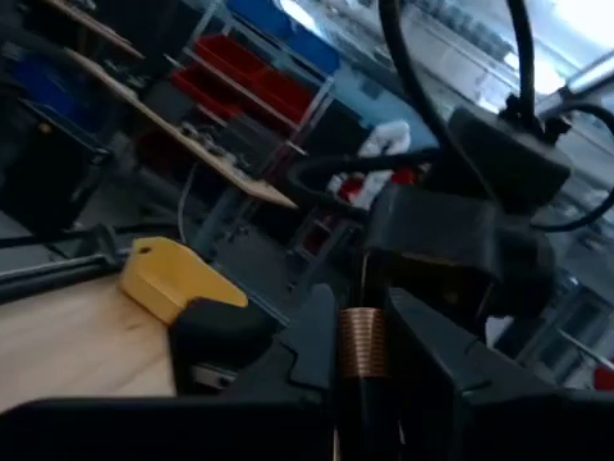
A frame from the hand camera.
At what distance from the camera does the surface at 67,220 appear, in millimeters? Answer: It's roughly 2196mm from the lens.
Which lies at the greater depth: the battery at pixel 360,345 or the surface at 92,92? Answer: the surface at 92,92
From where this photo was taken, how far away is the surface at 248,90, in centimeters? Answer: 336.4cm or so.
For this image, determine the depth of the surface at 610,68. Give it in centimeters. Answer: It's about 215.4cm away.
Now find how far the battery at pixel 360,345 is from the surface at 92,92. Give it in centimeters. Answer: That's roughly 339.3cm.
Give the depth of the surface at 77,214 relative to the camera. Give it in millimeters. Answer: Roughly 2256mm from the viewpoint.
